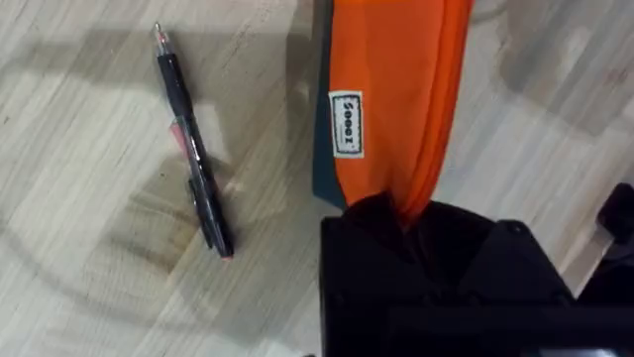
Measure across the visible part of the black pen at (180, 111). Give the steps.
True size ≈ 14.8 cm
Edge pixels: (155, 23), (224, 259)
Size in the image = √((224 − 155)² + (259 − 23)²) = 246 px
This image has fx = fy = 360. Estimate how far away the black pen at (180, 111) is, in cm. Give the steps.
Depth = focal length × true size ÷ size in the image = 360 × 14.8 ÷ 246 = 21.7 cm
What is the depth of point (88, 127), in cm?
20.7
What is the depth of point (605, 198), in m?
0.353
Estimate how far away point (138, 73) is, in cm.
21.0
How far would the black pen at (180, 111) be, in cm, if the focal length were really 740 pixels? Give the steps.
Depth = focal length × true size ÷ size in the image = 740 × 14.8 ÷ 246 = 44.5 cm
